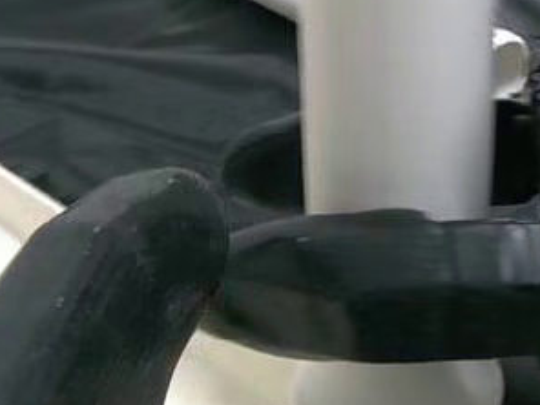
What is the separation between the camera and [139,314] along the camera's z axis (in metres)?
0.077

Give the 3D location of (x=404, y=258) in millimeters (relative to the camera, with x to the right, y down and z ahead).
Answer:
(21, 9, 117)

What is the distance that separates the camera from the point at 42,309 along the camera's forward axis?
0.066 meters

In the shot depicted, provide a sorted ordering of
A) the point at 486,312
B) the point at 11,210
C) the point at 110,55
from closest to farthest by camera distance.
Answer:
the point at 486,312 → the point at 11,210 → the point at 110,55

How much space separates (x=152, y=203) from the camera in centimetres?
8.6

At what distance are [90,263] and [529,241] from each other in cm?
7.3

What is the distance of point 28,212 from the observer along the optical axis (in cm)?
32.1

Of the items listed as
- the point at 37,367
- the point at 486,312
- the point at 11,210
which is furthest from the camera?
the point at 11,210

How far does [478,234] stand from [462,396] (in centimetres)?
5.1

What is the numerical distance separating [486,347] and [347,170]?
38mm

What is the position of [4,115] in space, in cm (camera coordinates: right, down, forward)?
(-13.8, -4.6, 40.9)

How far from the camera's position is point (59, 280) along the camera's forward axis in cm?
7.0

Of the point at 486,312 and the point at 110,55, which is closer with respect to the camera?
the point at 486,312

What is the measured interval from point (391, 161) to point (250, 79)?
0.952ft

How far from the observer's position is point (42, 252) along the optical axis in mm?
74

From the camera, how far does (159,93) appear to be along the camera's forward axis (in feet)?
1.355

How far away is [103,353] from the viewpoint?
0.069 m

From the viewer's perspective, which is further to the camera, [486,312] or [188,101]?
[188,101]

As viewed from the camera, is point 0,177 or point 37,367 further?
point 0,177

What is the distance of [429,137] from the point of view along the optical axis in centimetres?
12.4

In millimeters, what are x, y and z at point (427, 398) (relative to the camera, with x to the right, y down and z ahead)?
(32, 39, 151)

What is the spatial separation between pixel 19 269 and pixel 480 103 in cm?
8.4

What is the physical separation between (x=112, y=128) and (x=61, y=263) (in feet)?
1.066
